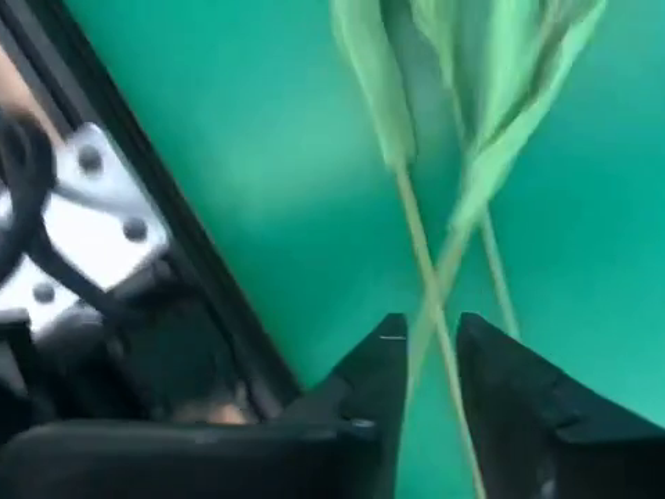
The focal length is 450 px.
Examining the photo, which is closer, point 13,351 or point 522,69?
point 13,351

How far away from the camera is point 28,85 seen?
190mm

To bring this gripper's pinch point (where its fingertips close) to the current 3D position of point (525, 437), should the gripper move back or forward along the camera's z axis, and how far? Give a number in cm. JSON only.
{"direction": "back", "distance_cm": 5.1}

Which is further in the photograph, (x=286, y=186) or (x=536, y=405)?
(x=286, y=186)

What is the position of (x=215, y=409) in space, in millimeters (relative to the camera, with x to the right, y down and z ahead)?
(-46, 63, 181)

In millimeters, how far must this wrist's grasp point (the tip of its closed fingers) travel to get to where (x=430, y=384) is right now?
88

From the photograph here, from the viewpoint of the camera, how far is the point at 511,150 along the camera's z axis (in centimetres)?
15.3

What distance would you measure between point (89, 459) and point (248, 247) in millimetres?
158

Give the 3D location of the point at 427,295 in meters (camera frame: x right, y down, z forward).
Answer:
(0.038, 0.018, 0.175)

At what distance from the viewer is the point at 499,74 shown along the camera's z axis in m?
0.136

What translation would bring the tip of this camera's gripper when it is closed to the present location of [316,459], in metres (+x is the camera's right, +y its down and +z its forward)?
(-0.022, -0.004, -0.073)

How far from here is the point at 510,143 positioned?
0.150m

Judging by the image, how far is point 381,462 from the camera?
6.9cm

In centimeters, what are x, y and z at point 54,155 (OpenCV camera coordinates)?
(-11.0, -3.7, 19.0)

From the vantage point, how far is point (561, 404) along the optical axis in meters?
0.058

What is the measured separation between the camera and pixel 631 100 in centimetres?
14.1

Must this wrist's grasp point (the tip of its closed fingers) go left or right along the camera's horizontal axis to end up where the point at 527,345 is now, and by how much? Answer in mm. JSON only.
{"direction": "right", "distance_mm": 56}

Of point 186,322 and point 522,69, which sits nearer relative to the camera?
point 522,69

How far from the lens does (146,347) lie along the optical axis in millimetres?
145

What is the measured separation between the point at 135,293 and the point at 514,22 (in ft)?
0.549

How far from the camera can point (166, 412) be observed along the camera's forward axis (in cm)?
14.1

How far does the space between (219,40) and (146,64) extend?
0.034 meters

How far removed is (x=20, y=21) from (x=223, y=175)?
0.309 ft

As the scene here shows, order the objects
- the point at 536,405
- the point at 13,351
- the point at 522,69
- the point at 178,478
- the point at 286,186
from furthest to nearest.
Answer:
the point at 286,186 → the point at 522,69 → the point at 13,351 → the point at 536,405 → the point at 178,478

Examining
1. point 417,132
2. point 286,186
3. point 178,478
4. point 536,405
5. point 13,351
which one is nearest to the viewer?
point 178,478

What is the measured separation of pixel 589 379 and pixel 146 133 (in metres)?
0.205

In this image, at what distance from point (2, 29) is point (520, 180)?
20.7 cm
